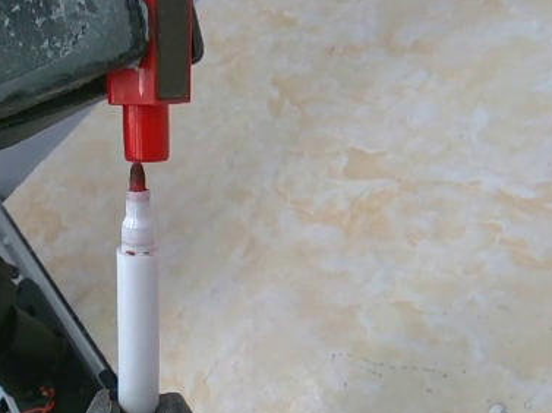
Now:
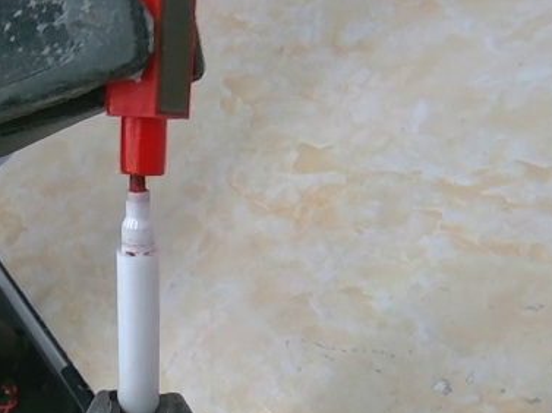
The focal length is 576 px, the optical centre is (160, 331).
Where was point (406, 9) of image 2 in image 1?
[467, 8]
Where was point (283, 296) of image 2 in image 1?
[330, 308]
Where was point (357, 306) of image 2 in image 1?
[409, 322]
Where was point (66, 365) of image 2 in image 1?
[104, 368]
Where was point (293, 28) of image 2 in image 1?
[345, 26]
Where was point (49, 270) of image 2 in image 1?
[88, 270]
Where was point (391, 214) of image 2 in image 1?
[447, 226]
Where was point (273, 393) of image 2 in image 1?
[317, 408]
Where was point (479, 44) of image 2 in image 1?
[547, 47]
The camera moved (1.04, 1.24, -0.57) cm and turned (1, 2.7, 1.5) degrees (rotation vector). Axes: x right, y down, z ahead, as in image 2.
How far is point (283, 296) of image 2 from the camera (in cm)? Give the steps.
Match in image 1: (330, 308)
Lens distortion: small
Without the rotation = (330, 308) rotated by (-1, -2.7, -1.5) degrees = (300, 314)
Disparity in y = 314 − 296 = 18 px
Pixels from centre = 314 − 331 = -17 px
Depth = (focal length × move down − pixels from centre × move ahead) ÷ disparity = (576 × 1.24 − (-17) × (-0.57)) ÷ 18 = (714.24 − 9.69) ÷ 18 = 704.55 ÷ 18 = 39.1 cm
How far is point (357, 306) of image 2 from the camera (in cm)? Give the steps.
Match in image 1: (409, 322)
Lens distortion: small
Without the rotation = (409, 322) rotated by (-1, -2.7, -1.5) degrees = (377, 326)
Disparity in x = 377 − 357 = 20 px
Pixels from centre = 377 − 160 = 217 px
Depth = (focal length × move right − pixels from centre × move ahead) ÷ disparity = (576 × 1.04 − 217 × (-0.57)) ÷ 20 = (599.04 − (-123.69)) ÷ 20 = 722.73 ÷ 20 = 36.1 cm
